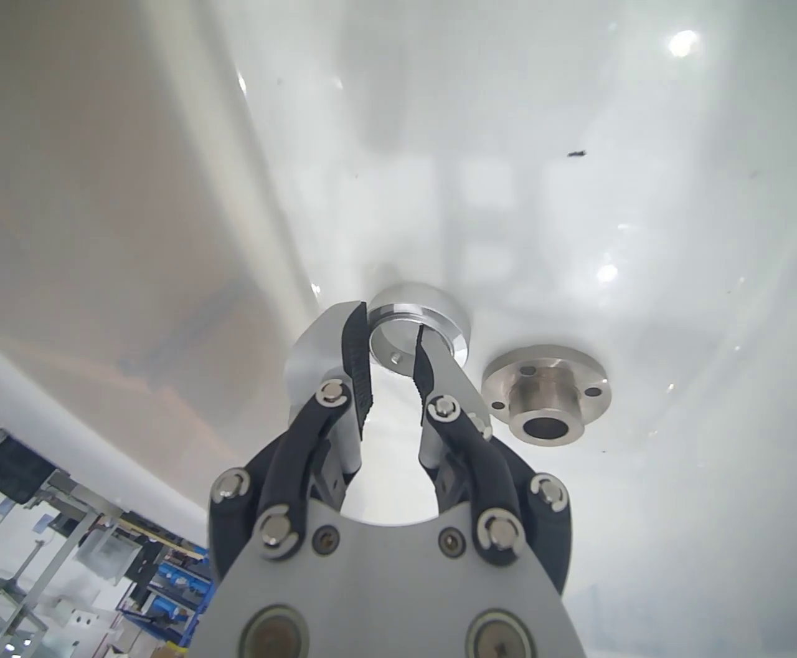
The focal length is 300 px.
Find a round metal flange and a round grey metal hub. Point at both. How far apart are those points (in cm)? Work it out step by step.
Round metal flange: pixel (400, 309), depth: about 12.3 cm
Round grey metal hub: pixel (546, 391), depth: about 12.4 cm
Gap across the image: about 7.0 cm
Depth gap = 12.4 - 12.3 = 0.1 cm
Total distance = sqrt(gap across the image^2 + depth gap^2) = sqrt(7.0^2 + 0.1^2) = 7.0 cm
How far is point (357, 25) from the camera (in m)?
0.074
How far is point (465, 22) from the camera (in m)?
0.068
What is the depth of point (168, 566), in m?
3.803
